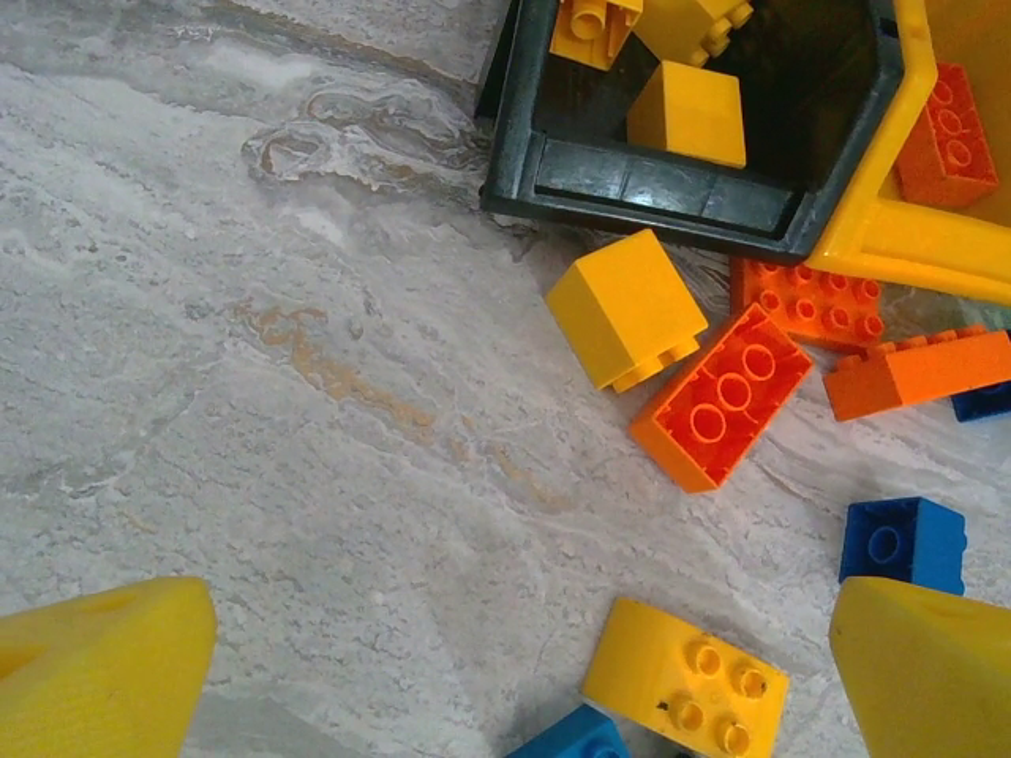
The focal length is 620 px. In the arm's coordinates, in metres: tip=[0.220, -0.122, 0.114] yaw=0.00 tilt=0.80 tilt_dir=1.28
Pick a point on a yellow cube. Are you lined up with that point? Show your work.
Yellow cube: at (686, 114)
Where the gripper would land if lowered straight down: (424, 597)
Error right in the picture: about 0.079 m
Error up in the picture: about 0.162 m
Picture right, in the arm's axes = (cos(yaw), sin(yaw)) = (cos(0.00), sin(0.00)) = (1.000, 0.000)
Picture up, in the arm's axes = (-sin(yaw), cos(yaw)) = (0.000, 1.000)
Move = error right * picture right + error up * picture up = 0.079 * (1.000, 0.000) + 0.162 * (0.000, 1.000) = (0.079, 0.162) m
Goal = tip + move = (0.220, -0.122) + (0.079, 0.162) = (0.299, 0.040) m
Length of the move = sqrt(0.079^2 + 0.162^2) = 0.180 m
Lined up (within 0.02 m)? 0.180 >= 0.02, so no
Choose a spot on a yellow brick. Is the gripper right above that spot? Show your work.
Yellow brick: at (629, 319)
Where the gripper would land if lowered straight down: (424, 597)
Error right in the picture: about 0.055 m
Error up in the picture: about 0.082 m
Picture right, in the arm's axes = (cos(yaw), sin(yaw)) = (cos(0.00), sin(0.00)) = (1.000, 0.000)
Picture up, in the arm's axes = (-sin(yaw), cos(yaw)) = (0.000, 1.000)
Move = error right * picture right + error up * picture up = 0.055 * (1.000, 0.000) + 0.082 * (0.000, 1.000) = (0.055, 0.082) m
Goal = tip + move = (0.220, -0.122) + (0.055, 0.082) = (0.275, -0.040) m
Length of the move = sqrt(0.055^2 + 0.082^2) = 0.099 m
Lined up (within 0.02 m)? 0.099 >= 0.02, so no
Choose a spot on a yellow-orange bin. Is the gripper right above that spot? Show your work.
Yellow-orange bin: at (882, 237)
Where the gripper would land if lowered straight down: (424, 597)
Error right in the picture: about 0.152 m
Error up in the picture: about 0.122 m
Picture right, in the arm's axes = (cos(yaw), sin(yaw)) = (cos(0.00), sin(0.00)) = (1.000, 0.000)
Picture up, in the arm's axes = (-sin(yaw), cos(yaw)) = (0.000, 1.000)
Move = error right * picture right + error up * picture up = 0.152 * (1.000, 0.000) + 0.122 * (0.000, 1.000) = (0.152, 0.122) m
Goal = tip + move = (0.220, -0.122) + (0.152, 0.122) = (0.372, 0.000) m
Length of the move = sqrt(0.152^2 + 0.122^2) = 0.195 m
Lined up (within 0.02 m)? 0.195 >= 0.02, so no
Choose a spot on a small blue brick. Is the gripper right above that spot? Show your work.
Small blue brick: at (907, 537)
Where the gripper would land if lowered straight down: (424, 597)
Error right in the picture: about 0.158 m
Error up in the picture: about 0.018 m
Picture right, in the arm's axes = (cos(yaw), sin(yaw)) = (cos(0.00), sin(0.00)) = (1.000, 0.000)
Picture up, in the arm's axes = (-sin(yaw), cos(yaw)) = (0.000, 1.000)
Move = error right * picture right + error up * picture up = 0.158 * (1.000, 0.000) + 0.018 * (0.000, 1.000) = (0.158, 0.018) m
Goal = tip + move = (0.220, -0.122) + (0.158, 0.018) = (0.378, -0.104) m
Length of the move = sqrt(0.158^2 + 0.018^2) = 0.159 m
Lined up (within 0.02 m)? 0.159 >= 0.02, so no
